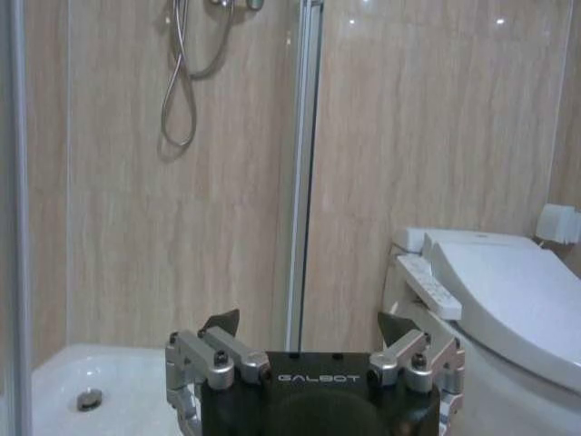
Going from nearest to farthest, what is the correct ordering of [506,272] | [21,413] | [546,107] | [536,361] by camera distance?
[21,413]
[536,361]
[506,272]
[546,107]

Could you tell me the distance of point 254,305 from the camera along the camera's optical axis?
1.168 metres

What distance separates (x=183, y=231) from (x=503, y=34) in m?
1.431

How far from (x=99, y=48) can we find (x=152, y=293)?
2.276 feet

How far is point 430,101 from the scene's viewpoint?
1213 millimetres

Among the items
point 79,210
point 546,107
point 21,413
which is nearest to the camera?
point 21,413

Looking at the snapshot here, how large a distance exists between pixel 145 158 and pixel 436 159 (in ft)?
3.776

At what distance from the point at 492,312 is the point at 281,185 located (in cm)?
72.0

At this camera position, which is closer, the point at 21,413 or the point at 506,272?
the point at 21,413

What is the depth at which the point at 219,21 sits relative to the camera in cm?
109.9

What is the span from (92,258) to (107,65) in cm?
53.1

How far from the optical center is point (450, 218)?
4.108 ft

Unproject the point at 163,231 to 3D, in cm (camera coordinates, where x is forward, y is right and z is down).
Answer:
(111.9, -50.2, 3.6)

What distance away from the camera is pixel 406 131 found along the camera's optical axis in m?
1.209

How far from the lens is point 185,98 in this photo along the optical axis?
110.0 cm

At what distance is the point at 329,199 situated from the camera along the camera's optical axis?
119.1 centimetres

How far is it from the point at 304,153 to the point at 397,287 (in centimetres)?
52.5

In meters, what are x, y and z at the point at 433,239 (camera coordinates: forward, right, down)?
(0.970, 0.452, 0.051)

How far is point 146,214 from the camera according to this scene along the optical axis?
110.8cm

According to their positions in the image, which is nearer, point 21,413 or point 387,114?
point 21,413

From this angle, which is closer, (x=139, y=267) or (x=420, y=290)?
(x=420, y=290)

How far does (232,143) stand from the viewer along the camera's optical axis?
113.0cm

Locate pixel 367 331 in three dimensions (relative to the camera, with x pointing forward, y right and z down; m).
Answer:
(1.234, 0.298, 0.356)
